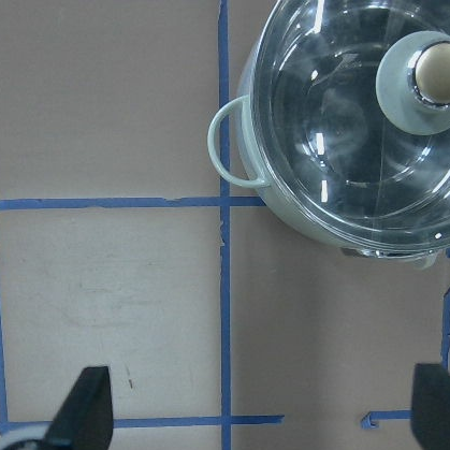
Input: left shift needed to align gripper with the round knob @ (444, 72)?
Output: No.
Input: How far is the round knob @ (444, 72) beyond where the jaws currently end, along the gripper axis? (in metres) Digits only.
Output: 0.189
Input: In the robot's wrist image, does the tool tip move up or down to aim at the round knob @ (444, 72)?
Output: up
